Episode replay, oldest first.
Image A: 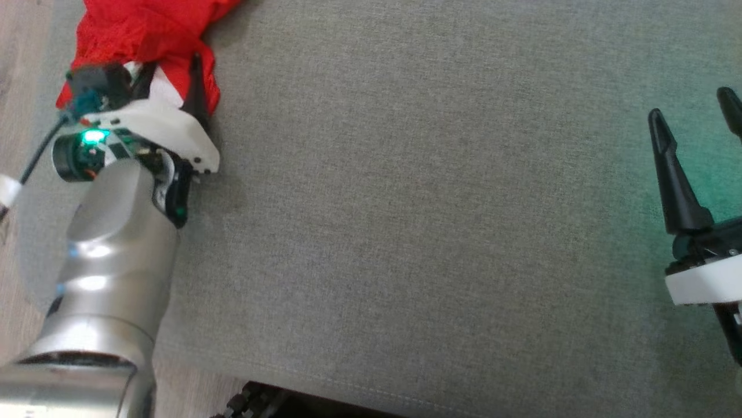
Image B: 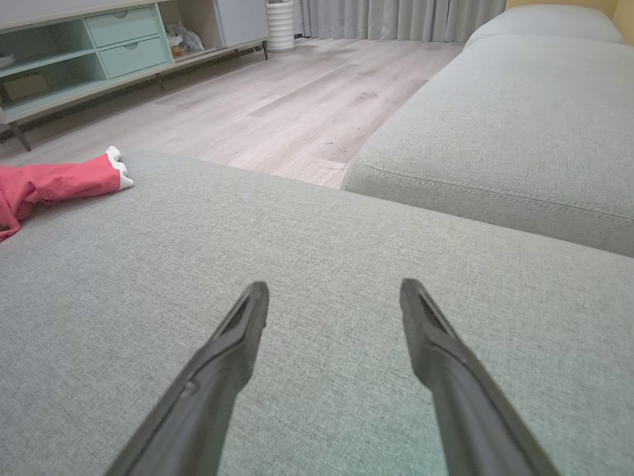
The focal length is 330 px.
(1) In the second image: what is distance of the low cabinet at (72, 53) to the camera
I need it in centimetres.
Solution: 173
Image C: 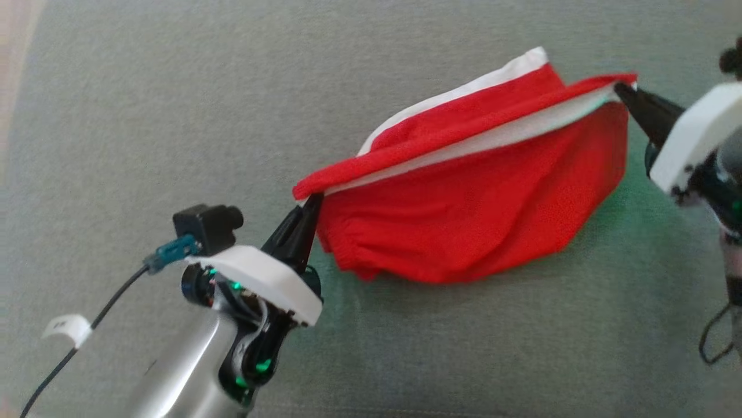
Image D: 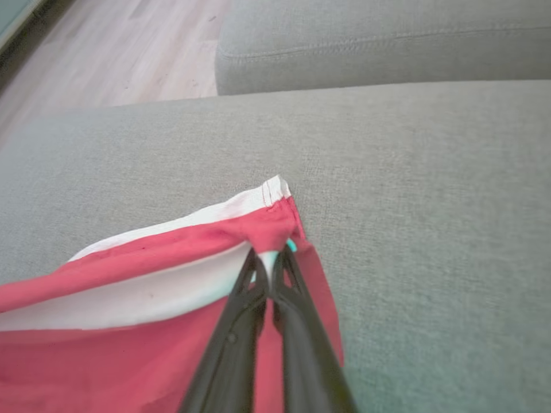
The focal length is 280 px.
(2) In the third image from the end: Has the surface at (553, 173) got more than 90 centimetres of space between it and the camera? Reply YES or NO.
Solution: NO
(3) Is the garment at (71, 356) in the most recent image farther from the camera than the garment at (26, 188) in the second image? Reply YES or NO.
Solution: NO
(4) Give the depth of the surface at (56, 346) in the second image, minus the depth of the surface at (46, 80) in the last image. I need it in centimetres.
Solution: -125
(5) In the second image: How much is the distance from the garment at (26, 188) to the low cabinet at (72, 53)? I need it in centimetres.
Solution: 191
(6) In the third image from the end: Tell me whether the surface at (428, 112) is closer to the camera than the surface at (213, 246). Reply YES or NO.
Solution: NO
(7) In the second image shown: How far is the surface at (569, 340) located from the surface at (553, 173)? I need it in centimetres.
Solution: 29
